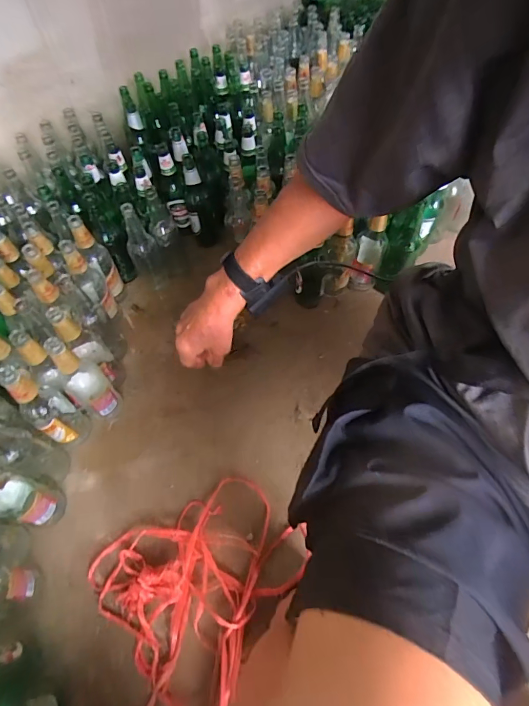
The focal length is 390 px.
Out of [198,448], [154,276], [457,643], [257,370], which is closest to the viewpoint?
[457,643]

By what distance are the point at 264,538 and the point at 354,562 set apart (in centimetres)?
47.8

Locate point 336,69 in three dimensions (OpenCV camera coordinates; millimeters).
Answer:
(212, -850, 1112)

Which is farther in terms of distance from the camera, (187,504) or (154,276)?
(154,276)

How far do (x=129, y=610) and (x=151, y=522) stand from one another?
0.432 feet

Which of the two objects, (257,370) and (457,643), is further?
(257,370)

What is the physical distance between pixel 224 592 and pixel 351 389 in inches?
17.93

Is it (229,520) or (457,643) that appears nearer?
(457,643)

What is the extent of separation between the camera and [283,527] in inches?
27.86

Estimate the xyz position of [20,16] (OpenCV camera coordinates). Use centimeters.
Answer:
(-56.1, -77.3, 80.8)

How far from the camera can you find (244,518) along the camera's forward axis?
715 mm

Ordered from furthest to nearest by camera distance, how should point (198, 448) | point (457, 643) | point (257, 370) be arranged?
point (257, 370) > point (198, 448) > point (457, 643)

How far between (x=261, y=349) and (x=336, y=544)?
2.117 ft

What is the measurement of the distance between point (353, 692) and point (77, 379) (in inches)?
25.56

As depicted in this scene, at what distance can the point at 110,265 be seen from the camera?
89.5 cm

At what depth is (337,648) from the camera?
0.23 m

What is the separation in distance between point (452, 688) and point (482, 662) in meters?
0.03

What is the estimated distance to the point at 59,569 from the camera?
0.69 m

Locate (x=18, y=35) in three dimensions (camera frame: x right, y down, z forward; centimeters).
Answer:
(-57.4, -74.1, 82.4)

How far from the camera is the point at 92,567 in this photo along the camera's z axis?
0.68 m

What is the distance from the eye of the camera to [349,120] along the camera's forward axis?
0.915 ft

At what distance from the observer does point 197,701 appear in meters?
0.59

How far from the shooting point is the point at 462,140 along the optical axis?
0.735 feet
